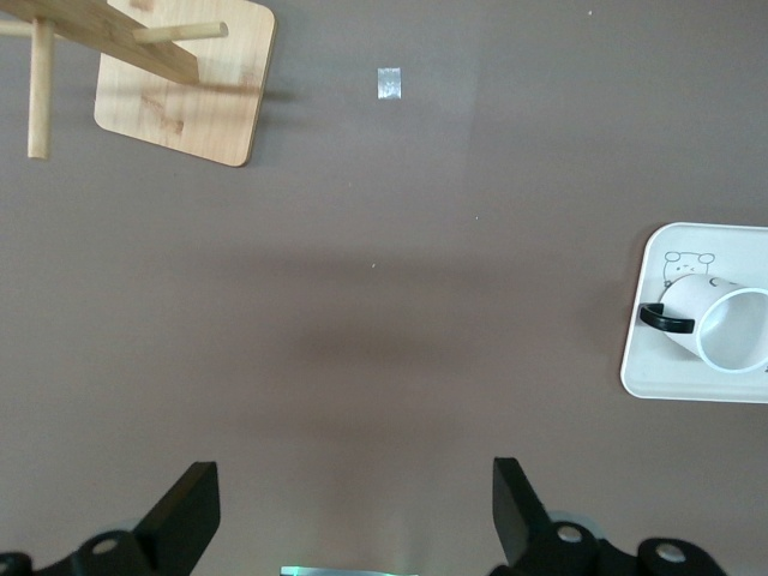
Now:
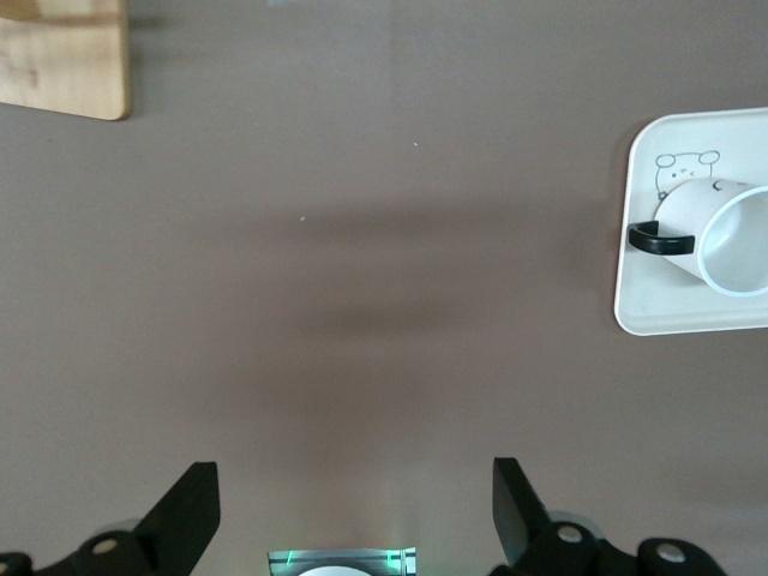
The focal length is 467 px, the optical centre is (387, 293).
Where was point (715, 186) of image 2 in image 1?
[712, 282]
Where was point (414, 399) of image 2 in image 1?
[441, 432]
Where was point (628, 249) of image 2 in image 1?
[637, 323]
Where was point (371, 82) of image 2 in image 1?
[448, 165]
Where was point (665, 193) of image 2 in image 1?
[670, 282]
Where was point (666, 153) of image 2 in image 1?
[674, 250]
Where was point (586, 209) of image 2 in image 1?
[606, 287]
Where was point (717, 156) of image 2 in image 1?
[712, 258]
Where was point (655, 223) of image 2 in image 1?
[661, 305]
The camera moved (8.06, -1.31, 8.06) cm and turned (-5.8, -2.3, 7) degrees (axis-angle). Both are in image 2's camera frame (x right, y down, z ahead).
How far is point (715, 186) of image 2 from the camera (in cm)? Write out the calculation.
In image 1: (712, 282)
Lens distortion: small
With the camera's turn undone = (712, 282) rotated by (5.8, 2.3, -7) degrees = (738, 191)
Shift in x = 738 - 715 = 23 px
Pixels from centre = 738 - 387 = 351 px
Depth = (focal length × move right - pixels from centre × move ahead) / shift = (467 × 8.06 - 351 × 8.06) / 23 = (3764.02 - 2829.06) / 23 = 934.96 / 23 = 40.7 cm
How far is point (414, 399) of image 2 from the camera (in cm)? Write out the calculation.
In image 1: (441, 432)
Lens distortion: small
With the camera's turn undone = (441, 432) rotated by (5.8, 2.3, -7) degrees = (472, 374)
Shift in x = 472 - 414 = 58 px
Pixels from centre = 472 - 387 = 85 px
Depth = (focal length × move right - pixels from centre × move ahead) / shift = (467 × 8.06 - 85 × 8.06) / 58 = (3764.02 - 685.1) / 58 = 3078.92 / 58 = 53.1 cm
